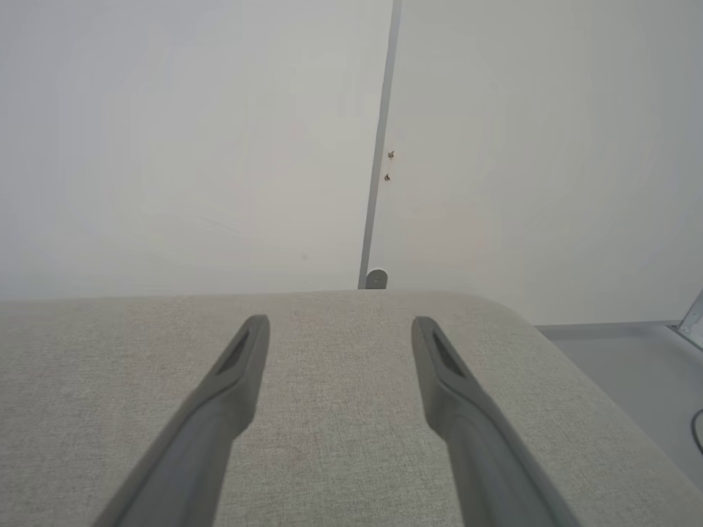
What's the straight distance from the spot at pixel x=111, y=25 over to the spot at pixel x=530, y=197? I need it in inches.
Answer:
26.5 in
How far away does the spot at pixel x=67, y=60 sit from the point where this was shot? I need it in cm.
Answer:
40.0 cm
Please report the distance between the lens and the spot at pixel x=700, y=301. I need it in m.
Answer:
0.901 m
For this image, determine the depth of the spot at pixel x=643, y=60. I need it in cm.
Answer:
57.7 cm
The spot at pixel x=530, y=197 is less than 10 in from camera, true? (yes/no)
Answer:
no
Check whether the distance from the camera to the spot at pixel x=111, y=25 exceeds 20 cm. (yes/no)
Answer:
yes
